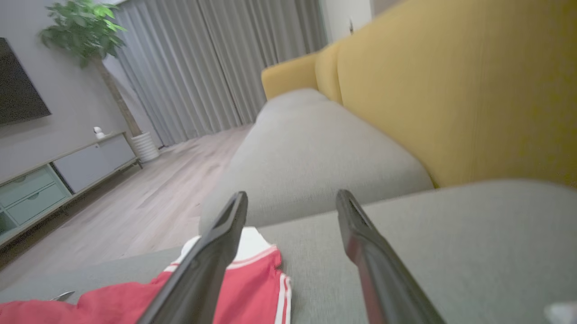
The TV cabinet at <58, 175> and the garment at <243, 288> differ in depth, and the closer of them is the garment.
